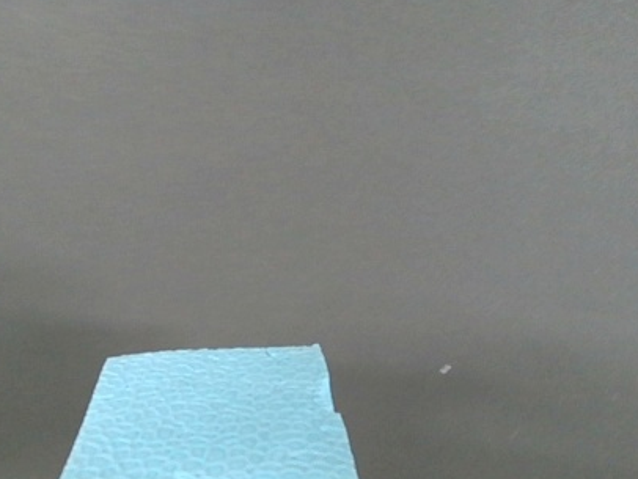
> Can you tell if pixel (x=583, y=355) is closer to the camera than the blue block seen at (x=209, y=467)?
No
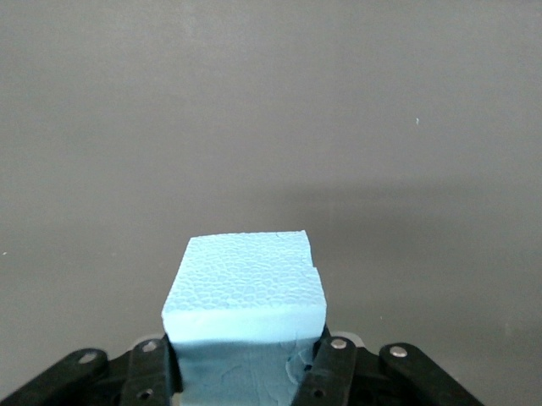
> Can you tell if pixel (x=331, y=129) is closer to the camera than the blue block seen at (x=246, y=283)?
No
